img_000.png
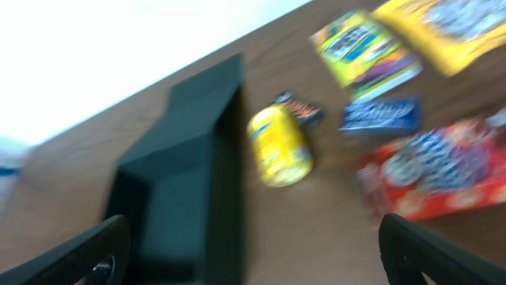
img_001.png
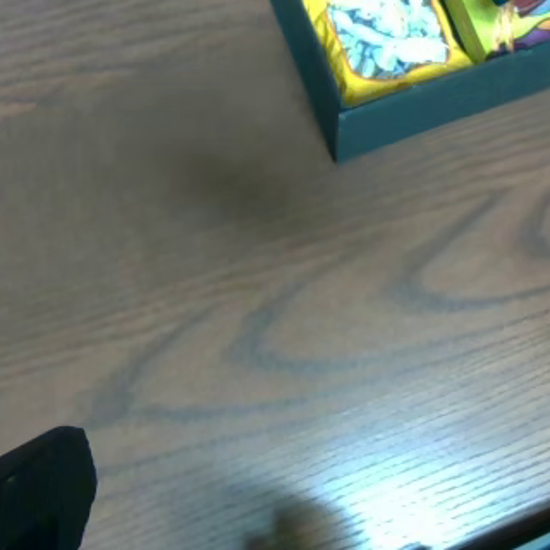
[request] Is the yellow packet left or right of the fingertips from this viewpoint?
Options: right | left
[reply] right
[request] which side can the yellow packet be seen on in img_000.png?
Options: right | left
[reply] right
